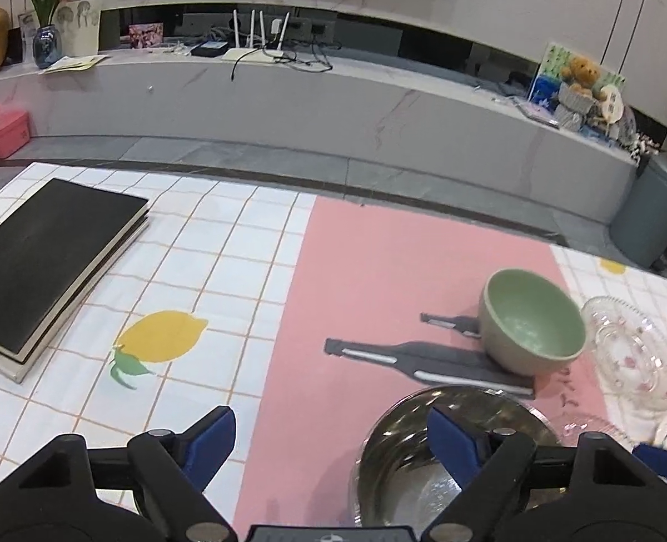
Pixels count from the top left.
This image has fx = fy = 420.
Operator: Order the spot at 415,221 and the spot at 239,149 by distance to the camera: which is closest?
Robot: The spot at 415,221.
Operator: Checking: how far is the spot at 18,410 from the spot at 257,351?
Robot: 19.5 cm.
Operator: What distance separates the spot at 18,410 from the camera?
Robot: 22.8 cm.
